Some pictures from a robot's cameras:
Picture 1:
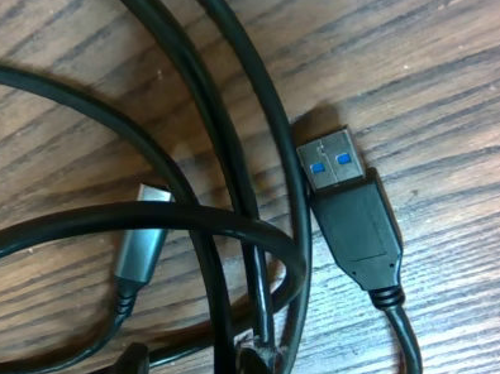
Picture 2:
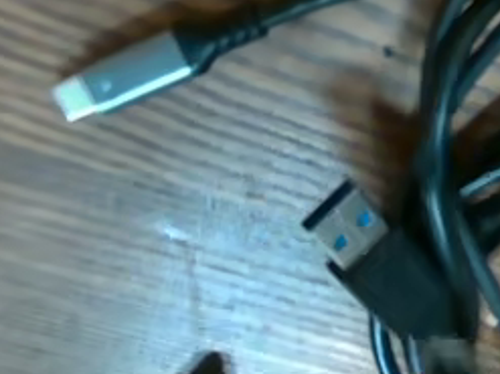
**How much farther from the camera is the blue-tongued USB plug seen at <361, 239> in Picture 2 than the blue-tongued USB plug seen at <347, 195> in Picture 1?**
0.040 metres

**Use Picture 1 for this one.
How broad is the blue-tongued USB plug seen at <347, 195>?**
0.017 metres

